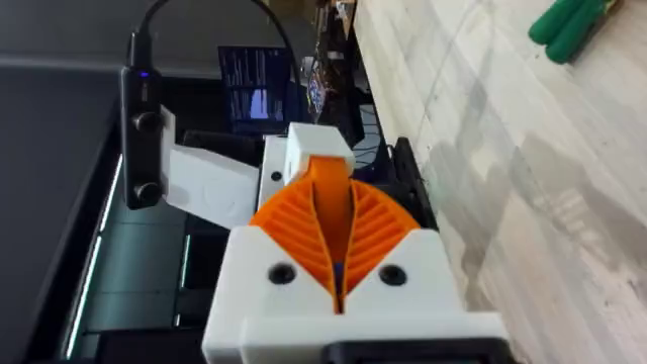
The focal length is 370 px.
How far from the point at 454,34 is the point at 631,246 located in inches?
9.91

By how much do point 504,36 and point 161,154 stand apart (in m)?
0.30

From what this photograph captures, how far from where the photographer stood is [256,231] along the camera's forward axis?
0.15m

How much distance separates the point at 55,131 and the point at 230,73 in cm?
188.4

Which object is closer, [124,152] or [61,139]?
[124,152]

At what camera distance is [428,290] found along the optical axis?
125 mm

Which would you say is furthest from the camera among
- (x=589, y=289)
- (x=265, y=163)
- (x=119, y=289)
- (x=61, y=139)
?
(x=119, y=289)

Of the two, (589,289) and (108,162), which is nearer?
(589,289)

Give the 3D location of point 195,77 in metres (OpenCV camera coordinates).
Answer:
(-0.964, -0.727, 2.701)

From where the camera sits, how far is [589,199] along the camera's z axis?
0.684 feet

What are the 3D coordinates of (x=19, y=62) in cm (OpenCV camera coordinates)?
(-221.4, -82.5, 265.5)

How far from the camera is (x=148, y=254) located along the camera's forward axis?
10.880 ft

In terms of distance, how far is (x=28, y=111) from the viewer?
8.809 feet

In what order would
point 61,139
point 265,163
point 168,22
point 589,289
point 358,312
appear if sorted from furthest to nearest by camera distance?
point 61,139 > point 168,22 > point 265,163 > point 589,289 > point 358,312

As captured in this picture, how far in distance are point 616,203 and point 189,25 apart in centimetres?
268.5

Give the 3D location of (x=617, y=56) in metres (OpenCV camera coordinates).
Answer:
(0.151, -0.063, 0.192)

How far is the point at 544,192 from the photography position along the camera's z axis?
243 mm

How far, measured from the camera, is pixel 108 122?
9.272 ft

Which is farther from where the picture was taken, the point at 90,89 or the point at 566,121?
the point at 90,89

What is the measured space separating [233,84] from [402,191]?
1.43 meters

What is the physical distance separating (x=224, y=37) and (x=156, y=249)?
2.00 m

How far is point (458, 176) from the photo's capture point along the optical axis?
35.6 centimetres

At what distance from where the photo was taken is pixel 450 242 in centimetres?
37.2
